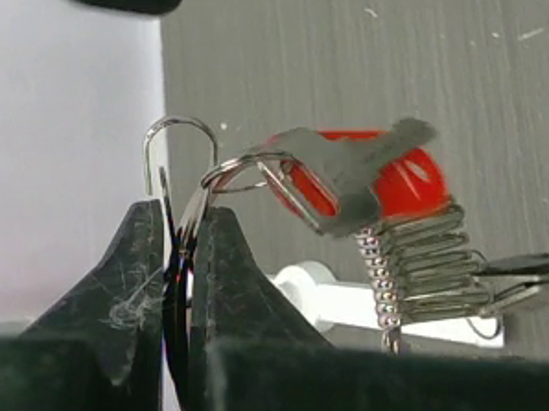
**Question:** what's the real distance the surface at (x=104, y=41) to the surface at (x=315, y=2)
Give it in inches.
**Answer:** 11.1

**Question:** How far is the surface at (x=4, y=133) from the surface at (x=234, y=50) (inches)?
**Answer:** 9.8

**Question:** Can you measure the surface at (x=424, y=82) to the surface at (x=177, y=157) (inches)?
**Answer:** 13.0

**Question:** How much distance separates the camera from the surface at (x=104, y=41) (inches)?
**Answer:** 30.7

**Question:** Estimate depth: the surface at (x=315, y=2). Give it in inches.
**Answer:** 24.1

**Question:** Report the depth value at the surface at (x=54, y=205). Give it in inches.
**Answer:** 29.1

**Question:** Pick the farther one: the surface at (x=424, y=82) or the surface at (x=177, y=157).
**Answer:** surface at (x=177, y=157)

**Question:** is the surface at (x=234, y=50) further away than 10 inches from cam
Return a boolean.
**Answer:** True

